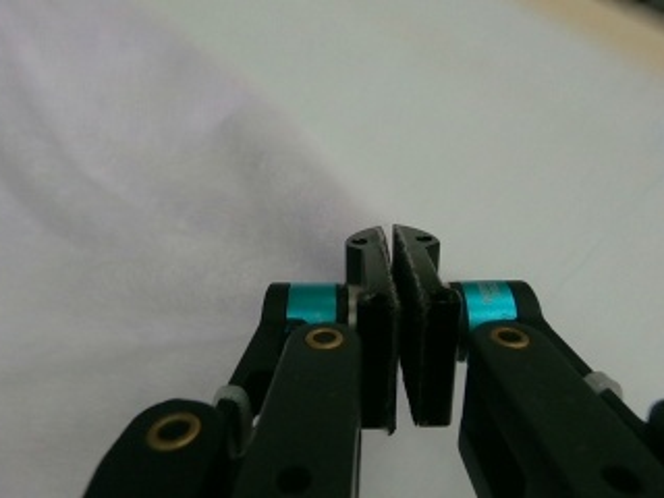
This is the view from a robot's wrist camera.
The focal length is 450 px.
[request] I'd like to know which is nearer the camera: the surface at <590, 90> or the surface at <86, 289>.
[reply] surface at <86, 289>
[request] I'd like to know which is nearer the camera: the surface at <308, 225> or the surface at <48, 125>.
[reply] surface at <308, 225>
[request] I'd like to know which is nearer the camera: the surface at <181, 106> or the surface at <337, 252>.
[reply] surface at <337, 252>
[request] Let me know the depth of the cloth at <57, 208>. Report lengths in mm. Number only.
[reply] 190
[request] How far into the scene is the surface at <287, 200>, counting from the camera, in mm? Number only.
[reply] 188
